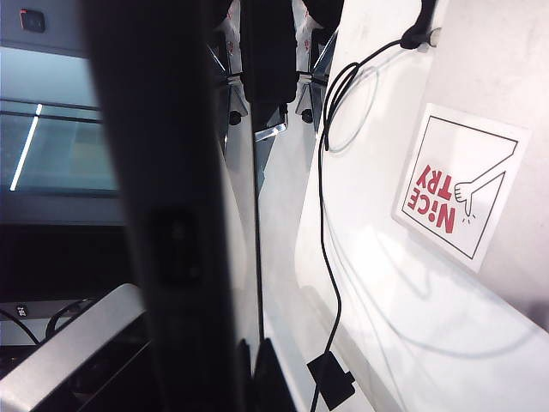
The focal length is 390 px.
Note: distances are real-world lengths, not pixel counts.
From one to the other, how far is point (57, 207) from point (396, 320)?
3.622 m

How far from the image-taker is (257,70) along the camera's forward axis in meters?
1.422

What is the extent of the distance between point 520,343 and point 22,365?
9.99 inches

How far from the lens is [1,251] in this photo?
2762 mm

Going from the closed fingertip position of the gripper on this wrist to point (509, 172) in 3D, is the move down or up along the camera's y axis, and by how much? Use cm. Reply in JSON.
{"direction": "up", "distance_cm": 5.5}

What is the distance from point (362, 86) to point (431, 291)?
8.53 inches

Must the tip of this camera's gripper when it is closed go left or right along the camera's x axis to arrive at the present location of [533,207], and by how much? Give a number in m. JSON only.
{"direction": "right", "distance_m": 0.145}

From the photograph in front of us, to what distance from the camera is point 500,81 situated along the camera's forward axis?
230 mm

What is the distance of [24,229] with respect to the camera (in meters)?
3.077

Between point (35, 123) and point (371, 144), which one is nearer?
point (371, 144)

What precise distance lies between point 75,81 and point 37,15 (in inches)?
52.65

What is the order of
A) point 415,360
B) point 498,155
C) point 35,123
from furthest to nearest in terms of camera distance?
1. point 35,123
2. point 415,360
3. point 498,155

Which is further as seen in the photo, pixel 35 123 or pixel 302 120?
pixel 35 123

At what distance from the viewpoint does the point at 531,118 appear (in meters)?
0.212

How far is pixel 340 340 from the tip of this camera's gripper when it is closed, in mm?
364

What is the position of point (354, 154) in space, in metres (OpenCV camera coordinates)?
(0.079, -0.053, 0.410)

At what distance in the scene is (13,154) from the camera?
3177 mm

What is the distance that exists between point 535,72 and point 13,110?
356.8cm

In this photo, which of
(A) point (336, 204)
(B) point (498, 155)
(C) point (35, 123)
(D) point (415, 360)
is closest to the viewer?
(B) point (498, 155)

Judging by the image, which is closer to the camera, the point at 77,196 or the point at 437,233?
the point at 437,233

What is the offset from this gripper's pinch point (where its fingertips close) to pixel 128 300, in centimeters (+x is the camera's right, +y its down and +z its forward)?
(-6.2, 0.8, 8.7)

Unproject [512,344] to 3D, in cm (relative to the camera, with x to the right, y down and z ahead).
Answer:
(13.8, 8.3, 23.1)

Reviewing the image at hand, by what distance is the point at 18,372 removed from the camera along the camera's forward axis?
15.5cm

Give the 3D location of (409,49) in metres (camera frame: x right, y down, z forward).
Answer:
(0.107, -0.128, 0.323)

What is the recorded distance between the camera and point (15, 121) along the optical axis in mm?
3029

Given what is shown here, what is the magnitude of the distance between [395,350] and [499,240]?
0.155m

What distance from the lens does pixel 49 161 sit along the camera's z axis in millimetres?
3291
